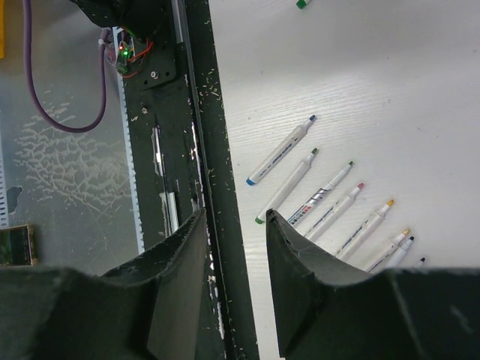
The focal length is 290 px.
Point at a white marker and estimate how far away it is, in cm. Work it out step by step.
Pixel: (301, 130)
Opposite edges: (248, 184), (315, 116)
Apparent size = sqrt((315 - 248)^2 + (184 - 116)^2) = 95 px
Real size: about 11.2 cm
Distance = focal length * real size / apparent size = 290 * 11.2 / 95 = 34.2 cm
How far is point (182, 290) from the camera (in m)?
0.080
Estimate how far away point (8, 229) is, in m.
0.564
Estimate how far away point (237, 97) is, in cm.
37.6
